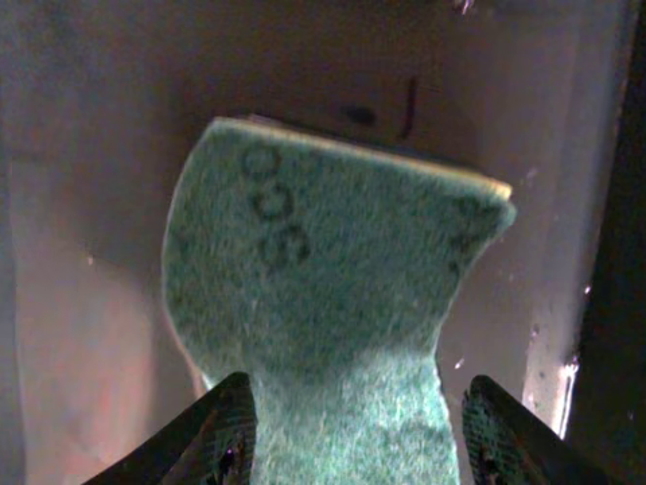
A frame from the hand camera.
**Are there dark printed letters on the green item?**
Yes, there are.

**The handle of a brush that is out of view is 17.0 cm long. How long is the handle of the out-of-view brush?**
17.0 cm

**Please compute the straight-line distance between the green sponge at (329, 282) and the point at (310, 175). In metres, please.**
Approximately 0.024 m.

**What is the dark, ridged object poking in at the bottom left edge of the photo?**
It is one of the gripper's fingers.

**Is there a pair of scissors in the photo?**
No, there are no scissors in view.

